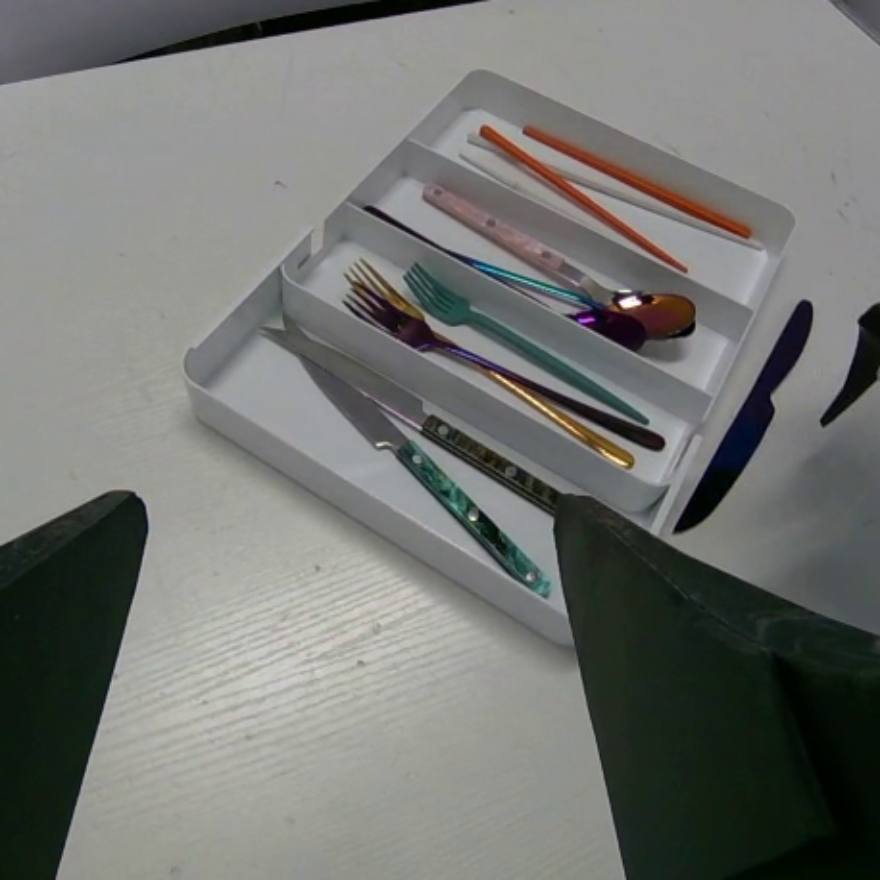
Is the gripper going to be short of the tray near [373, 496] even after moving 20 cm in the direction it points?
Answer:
no
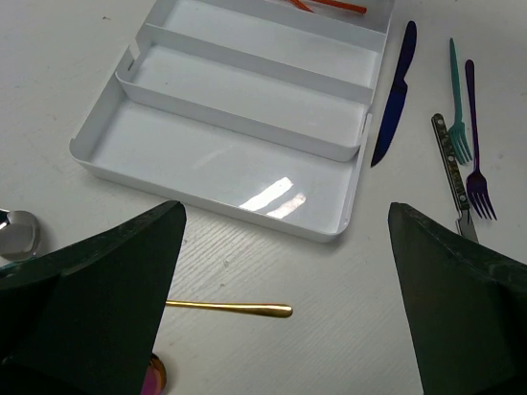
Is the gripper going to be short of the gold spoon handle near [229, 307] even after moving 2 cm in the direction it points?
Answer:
yes
